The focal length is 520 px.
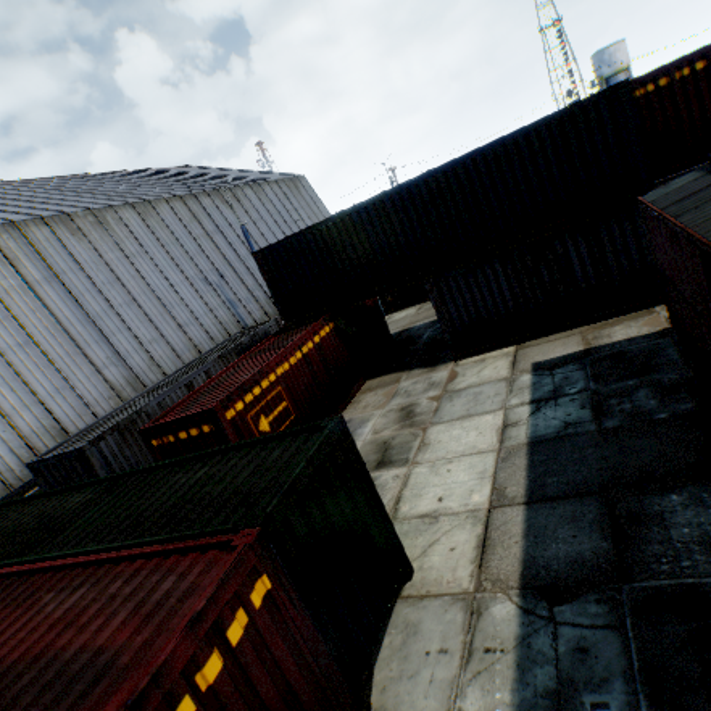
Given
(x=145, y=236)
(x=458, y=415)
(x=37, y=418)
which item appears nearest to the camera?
(x=458, y=415)

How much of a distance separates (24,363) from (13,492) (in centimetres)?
521

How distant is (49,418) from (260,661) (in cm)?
1801

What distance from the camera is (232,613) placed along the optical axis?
4.80 metres

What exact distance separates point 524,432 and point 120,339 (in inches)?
760

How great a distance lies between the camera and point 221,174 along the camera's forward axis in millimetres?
45134

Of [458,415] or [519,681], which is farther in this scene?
[458,415]

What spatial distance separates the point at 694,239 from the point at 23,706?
923cm

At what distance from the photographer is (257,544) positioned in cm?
533

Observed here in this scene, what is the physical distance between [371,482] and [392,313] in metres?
22.5

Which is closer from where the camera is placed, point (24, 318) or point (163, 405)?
point (163, 405)

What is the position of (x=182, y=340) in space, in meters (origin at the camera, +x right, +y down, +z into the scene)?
(-8.96, -0.72, 26.71)

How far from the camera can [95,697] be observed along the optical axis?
413 centimetres

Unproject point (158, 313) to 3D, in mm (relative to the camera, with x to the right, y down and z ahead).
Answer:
(-10065, -2113, 26331)

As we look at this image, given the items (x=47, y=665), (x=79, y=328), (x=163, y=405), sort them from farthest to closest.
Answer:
(x=79, y=328) > (x=163, y=405) > (x=47, y=665)

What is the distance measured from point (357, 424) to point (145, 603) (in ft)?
35.4

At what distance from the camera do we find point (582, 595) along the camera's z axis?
6711 millimetres

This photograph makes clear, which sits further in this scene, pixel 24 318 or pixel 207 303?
pixel 207 303

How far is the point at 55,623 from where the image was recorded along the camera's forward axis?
221 inches

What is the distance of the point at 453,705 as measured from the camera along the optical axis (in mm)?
5995

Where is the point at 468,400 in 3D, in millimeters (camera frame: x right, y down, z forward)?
(3071, 1247, 14069)

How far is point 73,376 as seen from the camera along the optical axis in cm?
2099

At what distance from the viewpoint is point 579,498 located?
27.9 feet
